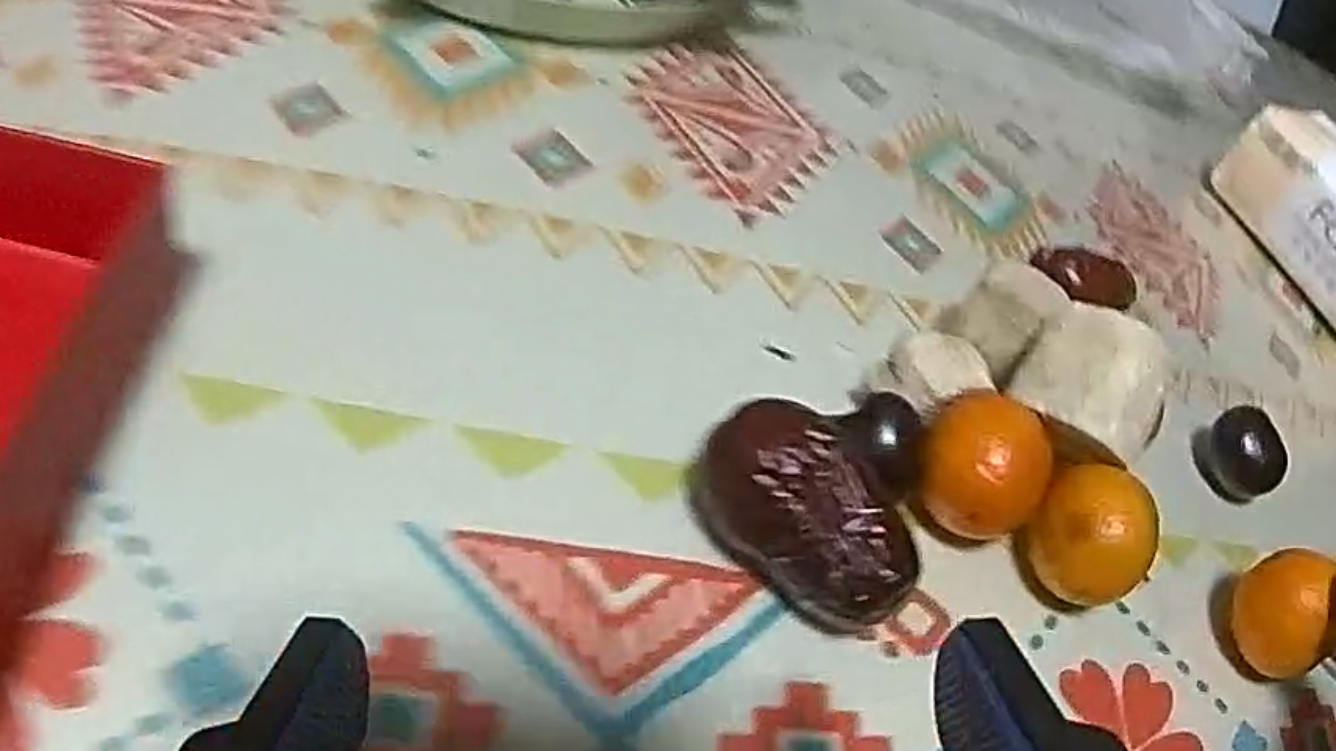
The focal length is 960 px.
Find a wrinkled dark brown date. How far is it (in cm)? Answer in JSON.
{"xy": [782, 495], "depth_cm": 17.9}
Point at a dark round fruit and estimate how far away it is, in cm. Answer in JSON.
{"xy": [1243, 459], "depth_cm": 25.0}
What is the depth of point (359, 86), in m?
0.260
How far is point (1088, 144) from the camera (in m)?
0.382
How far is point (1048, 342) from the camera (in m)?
0.212
